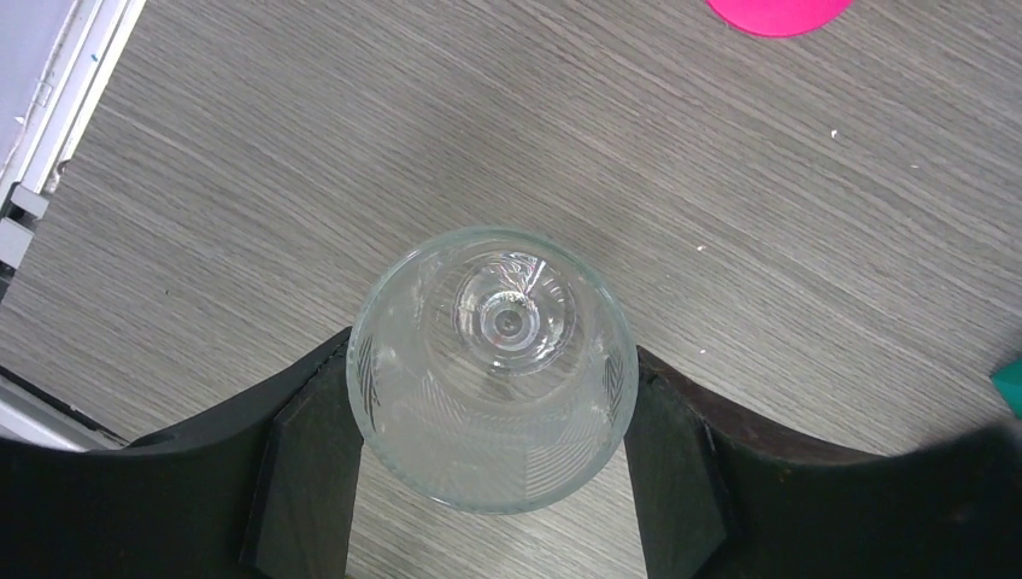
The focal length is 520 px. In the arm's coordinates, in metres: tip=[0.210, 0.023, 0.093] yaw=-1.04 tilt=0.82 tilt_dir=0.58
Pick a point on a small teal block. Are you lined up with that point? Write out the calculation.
Small teal block: pixel (1005, 379)
Where the gripper would land if lowered vertically: (511, 322)
Gap right in the picture ≈ 0.209 m
Gap up in the picture ≈ -0.022 m
Picture right, in the arm's axes = (cos(yaw), sin(yaw)) = (cos(-1.04), sin(-1.04)) = (0.506, -0.862)
Picture up, in the arm's axes = (-sin(yaw), cos(yaw)) = (0.862, 0.506)
Move = gap right · picture right + gap up · picture up = 0.209 · (0.506, -0.862) + (-0.022) · (0.862, 0.506) = (0.087, -0.191) m
Goal = tip + move = (0.210, 0.023) + (0.087, -0.191) = (0.297, -0.168) m
Length of the move = √(0.087² + (-0.191)²) = 0.210 m
Lined up (within 0.02 m)? 0.210 ≥ 0.02, so no
